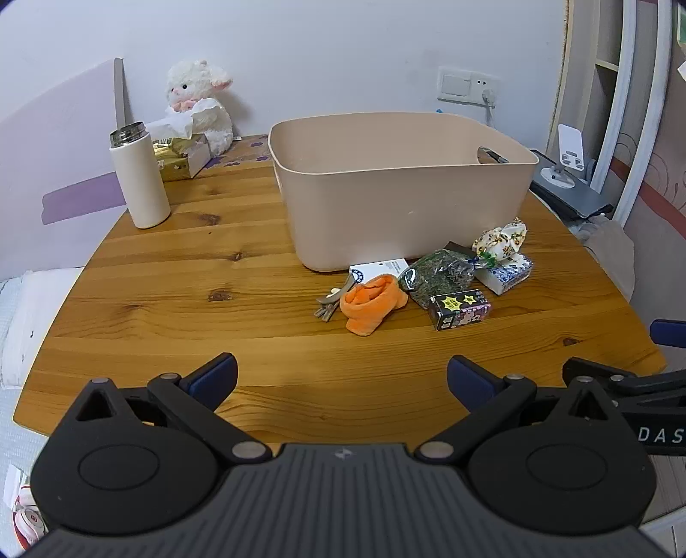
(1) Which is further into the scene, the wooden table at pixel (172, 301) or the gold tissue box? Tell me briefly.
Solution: Looks like the gold tissue box.
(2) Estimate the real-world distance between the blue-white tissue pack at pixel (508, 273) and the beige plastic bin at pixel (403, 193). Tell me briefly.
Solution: About 14.0 cm.
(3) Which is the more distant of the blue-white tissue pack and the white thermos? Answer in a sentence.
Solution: The white thermos is further away.
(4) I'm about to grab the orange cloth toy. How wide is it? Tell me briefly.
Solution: Probably around 3.8 cm.
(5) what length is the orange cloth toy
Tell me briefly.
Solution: Roughly 5.8 cm at its longest.
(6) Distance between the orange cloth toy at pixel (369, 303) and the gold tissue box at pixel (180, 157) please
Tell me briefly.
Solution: About 47.6 cm.
